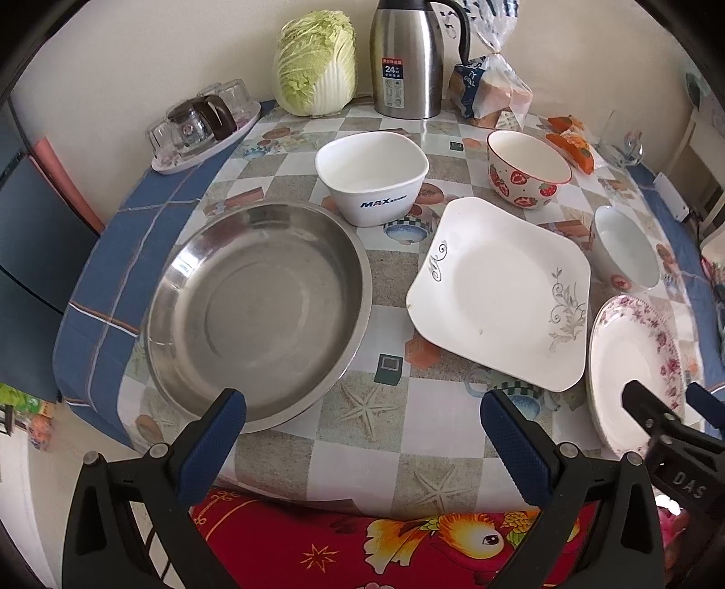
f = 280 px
Input: Looking at this photo, would you say the steel basin at pixel (258,312) is nearer to the camera than the point at (263,467)?
Output: no
Input: At what distance from the camera does the point at (376,237) appear?
Output: 10.9 inches
Input: How much distance lies between the point at (376,237) and the steel basin at pixel (258,312), point to point?
Output: 5.5 inches
Input: camera to the point at (418,216) distance pls
Output: 11.4 inches
